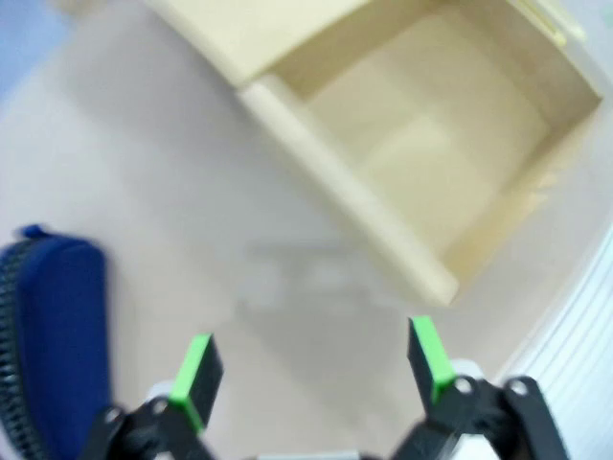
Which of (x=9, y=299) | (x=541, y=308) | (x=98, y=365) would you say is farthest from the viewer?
(x=541, y=308)

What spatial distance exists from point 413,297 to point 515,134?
0.202 metres

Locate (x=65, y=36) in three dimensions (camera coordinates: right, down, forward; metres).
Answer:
(-0.304, -0.250, 0.309)

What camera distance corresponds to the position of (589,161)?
12.06 inches

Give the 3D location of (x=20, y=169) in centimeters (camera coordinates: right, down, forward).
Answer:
(-31.7, -7.3, 28.6)

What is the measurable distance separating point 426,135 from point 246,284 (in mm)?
209

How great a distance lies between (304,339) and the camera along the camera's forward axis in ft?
0.914

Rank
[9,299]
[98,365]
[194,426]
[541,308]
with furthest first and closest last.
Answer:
[541,308]
[98,365]
[9,299]
[194,426]

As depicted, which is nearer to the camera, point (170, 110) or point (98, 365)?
point (98, 365)

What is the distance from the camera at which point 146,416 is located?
85 millimetres

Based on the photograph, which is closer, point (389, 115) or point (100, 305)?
point (100, 305)

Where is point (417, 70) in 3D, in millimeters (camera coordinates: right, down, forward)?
(110, -164, 308)

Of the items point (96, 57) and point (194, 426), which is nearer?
point (194, 426)

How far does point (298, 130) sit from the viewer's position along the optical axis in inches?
8.19

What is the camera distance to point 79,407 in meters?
0.218

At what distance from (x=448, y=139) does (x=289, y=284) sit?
0.649 ft

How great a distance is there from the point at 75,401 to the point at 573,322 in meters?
0.501

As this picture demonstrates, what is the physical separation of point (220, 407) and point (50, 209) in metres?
0.254

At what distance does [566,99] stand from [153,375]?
1.517 ft

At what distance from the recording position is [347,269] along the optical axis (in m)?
0.286

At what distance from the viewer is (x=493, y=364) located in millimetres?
282

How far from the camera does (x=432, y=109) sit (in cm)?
30.4

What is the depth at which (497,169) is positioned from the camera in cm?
30.0
